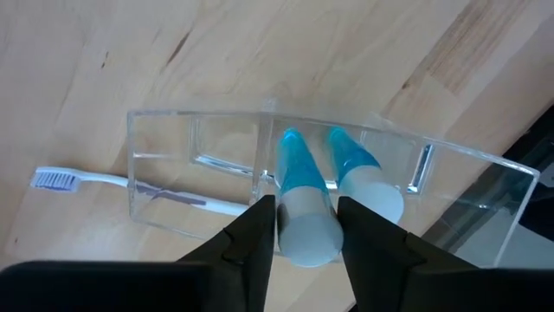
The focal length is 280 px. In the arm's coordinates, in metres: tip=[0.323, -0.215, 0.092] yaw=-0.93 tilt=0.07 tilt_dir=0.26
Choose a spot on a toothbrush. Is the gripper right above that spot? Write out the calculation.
Toothbrush: pixel (56, 178)
Going straight down, the gripper lands at: (305, 207)
Gap right in the picture ≈ -0.168 m
Gap up in the picture ≈ -0.018 m (as if seen from straight overhead; perspective puts the point's pixel above the landing spot)
Picture right, in the arm's axes = (cos(yaw), sin(yaw)) = (cos(-0.93), sin(-0.93)) = (0.598, -0.802)
Picture up, in the arm's axes = (-sin(yaw), cos(yaw)) = (0.802, 0.598)
Move = gap right × picture right + gap up × picture up = -0.168 × (0.598, -0.802) + (-0.018) × (0.802, 0.598) = (-0.115, 0.124) m
New position = tip + move = (0.323, -0.215) + (-0.115, 0.124) = (0.208, -0.091) m
Length of the move = √((-0.115)² + 0.124²) = 0.169 m
Lined up (within 0.02 m)? 0.169 ≥ 0.02, so no
